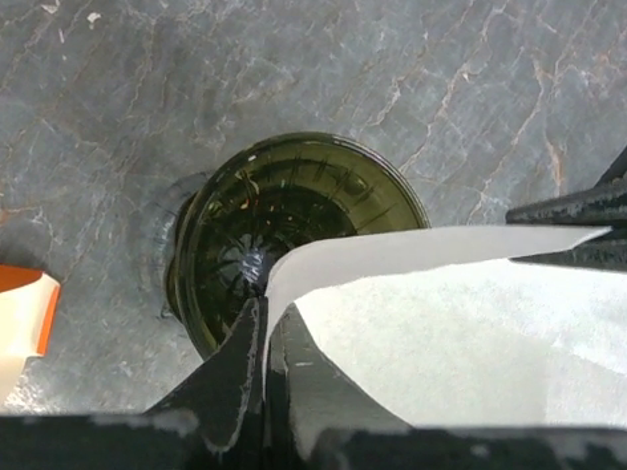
camera distance: point (419, 53) less than the filter at (490, 339)?
=> No
Judging by depth only, is point (492, 169) nearer to the viewer than point (304, 65)?
=> No
Quick check: how far is the filter at (490, 339) from point (304, 65), in inches?
=> 11.8
Let me know the depth of point (555, 52). (in inches)
=> 19.5
